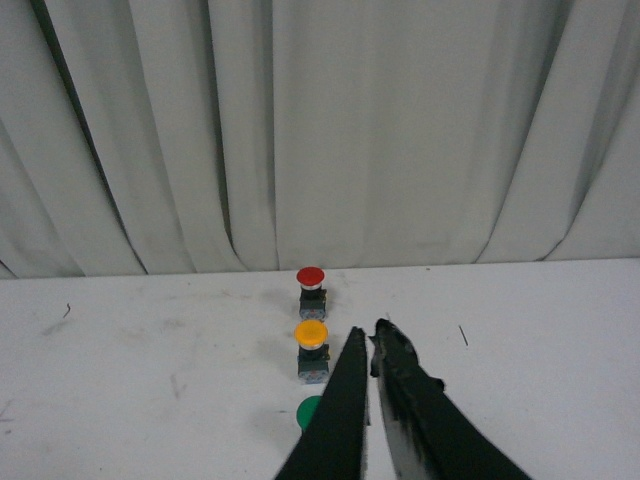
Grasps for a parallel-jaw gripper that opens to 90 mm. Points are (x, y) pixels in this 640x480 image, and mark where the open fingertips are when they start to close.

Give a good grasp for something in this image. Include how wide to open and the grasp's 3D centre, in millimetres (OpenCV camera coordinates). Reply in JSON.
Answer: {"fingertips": [[287, 350], [335, 348]], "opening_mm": 57, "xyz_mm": [-11, 122, 464]}

